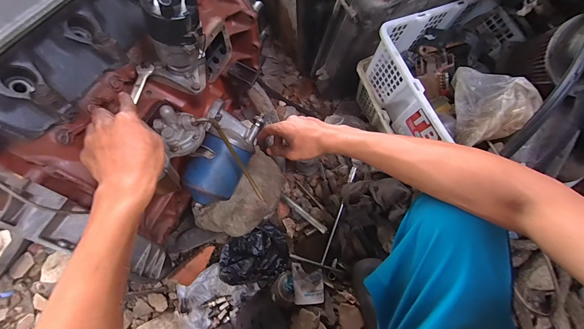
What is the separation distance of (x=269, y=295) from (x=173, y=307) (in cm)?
26.6

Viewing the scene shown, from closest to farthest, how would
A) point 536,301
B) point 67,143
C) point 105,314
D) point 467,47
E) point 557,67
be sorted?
point 105,314 < point 67,143 < point 557,67 < point 467,47 < point 536,301

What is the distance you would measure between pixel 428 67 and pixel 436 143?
40.3 cm

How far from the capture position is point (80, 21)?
399 millimetres

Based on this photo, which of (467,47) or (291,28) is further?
(291,28)

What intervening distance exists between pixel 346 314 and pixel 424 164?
519mm

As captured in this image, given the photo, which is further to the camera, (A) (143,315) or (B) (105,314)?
(A) (143,315)

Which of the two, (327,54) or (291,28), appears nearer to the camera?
(327,54)

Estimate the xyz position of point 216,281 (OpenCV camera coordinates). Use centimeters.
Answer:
(-19.6, 30.4, 71.8)

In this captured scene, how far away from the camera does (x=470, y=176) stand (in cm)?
30.6

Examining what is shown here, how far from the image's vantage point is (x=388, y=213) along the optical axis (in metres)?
0.710

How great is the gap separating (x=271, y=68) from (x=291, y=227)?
1.901 feet

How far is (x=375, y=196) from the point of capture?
2.390 ft

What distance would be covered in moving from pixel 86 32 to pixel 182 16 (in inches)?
6.63

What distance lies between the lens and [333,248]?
75.2 cm

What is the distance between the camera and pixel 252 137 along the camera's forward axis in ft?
1.936

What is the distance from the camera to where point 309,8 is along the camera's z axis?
71.4 cm

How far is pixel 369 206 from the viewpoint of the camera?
0.723 meters

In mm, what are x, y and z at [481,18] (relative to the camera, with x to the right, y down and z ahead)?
(469, -362, 682)

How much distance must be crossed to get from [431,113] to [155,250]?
0.608 meters

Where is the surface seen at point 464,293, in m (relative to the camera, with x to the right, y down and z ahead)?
(0.214, 0.160, 0.341)

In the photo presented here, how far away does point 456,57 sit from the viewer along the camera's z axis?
659mm

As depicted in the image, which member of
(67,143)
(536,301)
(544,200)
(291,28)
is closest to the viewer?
(544,200)
